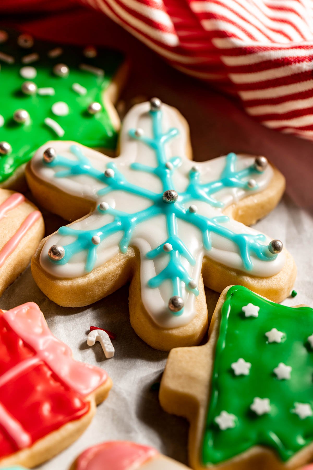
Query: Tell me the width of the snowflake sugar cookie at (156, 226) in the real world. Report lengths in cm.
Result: 8.5 centimetres
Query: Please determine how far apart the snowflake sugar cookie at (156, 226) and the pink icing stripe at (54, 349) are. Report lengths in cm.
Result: 5.2 centimetres
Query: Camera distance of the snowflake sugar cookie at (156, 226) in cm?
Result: 23.1 centimetres
